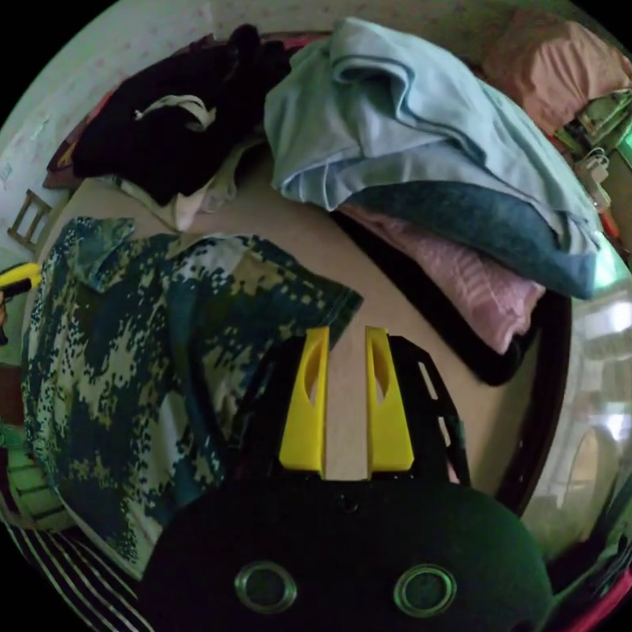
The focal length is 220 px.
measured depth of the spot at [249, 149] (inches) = 8.6
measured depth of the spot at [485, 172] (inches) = 3.6
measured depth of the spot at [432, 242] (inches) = 6.8
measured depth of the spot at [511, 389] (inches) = 6.6
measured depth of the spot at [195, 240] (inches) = 8.7
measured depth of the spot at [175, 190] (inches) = 8.2
